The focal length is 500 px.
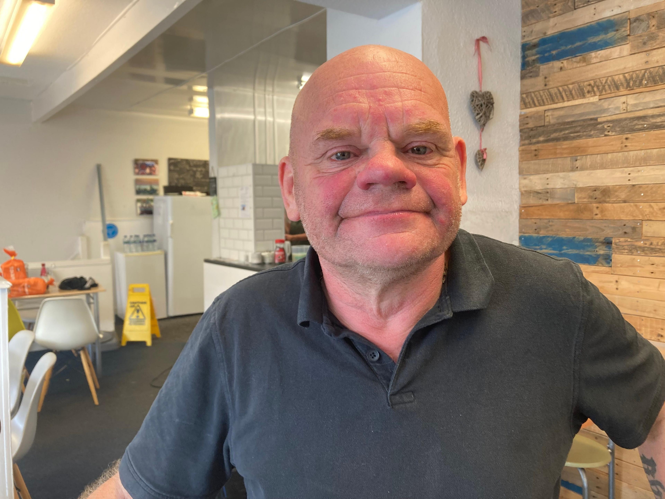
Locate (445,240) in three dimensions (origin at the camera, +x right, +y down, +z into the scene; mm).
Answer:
(195, -16, 862)

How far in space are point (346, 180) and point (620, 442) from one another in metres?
0.70

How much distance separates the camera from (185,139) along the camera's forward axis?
8141 millimetres

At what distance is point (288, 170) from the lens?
3.46 ft

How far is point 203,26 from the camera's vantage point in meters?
3.79

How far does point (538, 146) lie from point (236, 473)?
2.16m

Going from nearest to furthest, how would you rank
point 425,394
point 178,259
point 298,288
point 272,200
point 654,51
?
point 425,394 → point 298,288 → point 654,51 → point 272,200 → point 178,259

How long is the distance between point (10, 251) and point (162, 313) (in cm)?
269

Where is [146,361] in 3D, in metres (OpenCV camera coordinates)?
(-1.99, 1.20, 5.32)

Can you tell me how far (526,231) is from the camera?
2.57 m

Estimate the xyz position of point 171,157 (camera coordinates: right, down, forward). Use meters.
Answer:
(-2.58, -1.48, 7.98)

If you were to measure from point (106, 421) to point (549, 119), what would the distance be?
372 cm

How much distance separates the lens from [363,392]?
86 cm

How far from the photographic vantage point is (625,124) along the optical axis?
219 centimetres

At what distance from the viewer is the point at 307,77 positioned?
5398 mm

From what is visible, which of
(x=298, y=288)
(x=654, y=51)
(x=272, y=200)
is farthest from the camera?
(x=272, y=200)

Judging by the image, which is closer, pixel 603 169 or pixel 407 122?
pixel 407 122

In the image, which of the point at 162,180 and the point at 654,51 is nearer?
the point at 654,51

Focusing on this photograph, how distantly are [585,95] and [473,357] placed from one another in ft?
6.39

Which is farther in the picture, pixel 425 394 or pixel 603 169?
pixel 603 169

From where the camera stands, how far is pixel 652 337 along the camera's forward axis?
6.97 feet

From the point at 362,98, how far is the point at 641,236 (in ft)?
5.99

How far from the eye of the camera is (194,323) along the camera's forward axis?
693 centimetres
